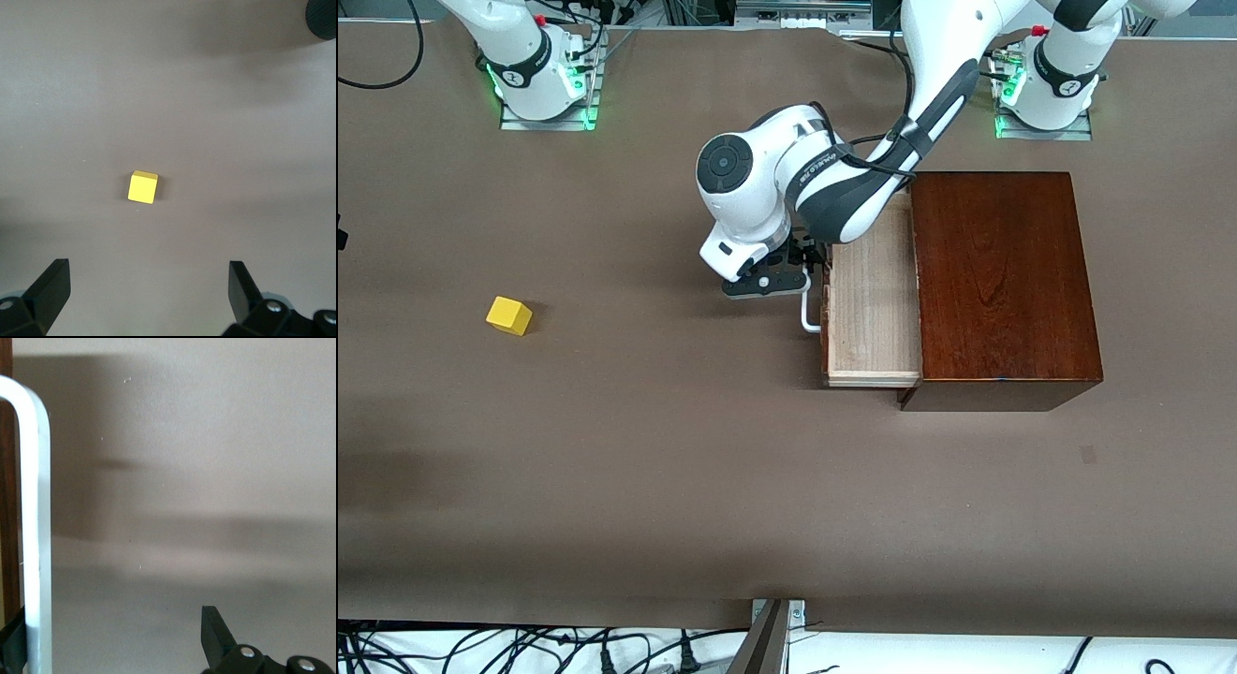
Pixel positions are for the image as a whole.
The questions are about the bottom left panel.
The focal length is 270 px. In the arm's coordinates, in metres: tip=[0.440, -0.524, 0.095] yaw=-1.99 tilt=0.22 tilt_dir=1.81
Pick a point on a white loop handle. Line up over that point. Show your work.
White loop handle: pixel (32, 514)
Spot straight below the gripper: (147, 549)
Gap right in the picture ≈ -0.023 m
Gap up in the picture ≈ 0.072 m
Picture right, in the arm's axes = (cos(yaw), sin(yaw)) = (cos(-1.99), sin(-1.99)) = (-0.407, -0.913)
Picture up, in the arm's axes = (-sin(yaw), cos(yaw)) = (0.913, -0.407)
Move = gap right × picture right + gap up × picture up = -0.023 × (-0.407, -0.913) + 0.072 × (0.913, -0.407) = (0.075, -0.008) m
New position = tip + move = (0.440, -0.524) + (0.075, -0.008) = (0.515, -0.532) m
Distance to move = √(0.075² + (-0.008)²) = 0.075 m
Lined up before the move (within 0.02 m)? 0.075 ≥ 0.02, so no
